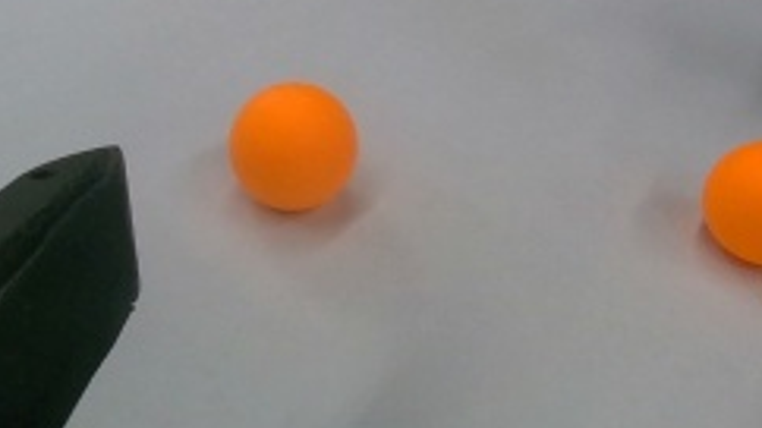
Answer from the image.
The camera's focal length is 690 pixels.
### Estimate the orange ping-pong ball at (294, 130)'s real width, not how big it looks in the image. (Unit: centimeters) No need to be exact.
I'd put it at 4 centimetres.

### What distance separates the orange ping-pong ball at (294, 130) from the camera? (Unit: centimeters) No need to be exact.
Its depth is about 20 centimetres.

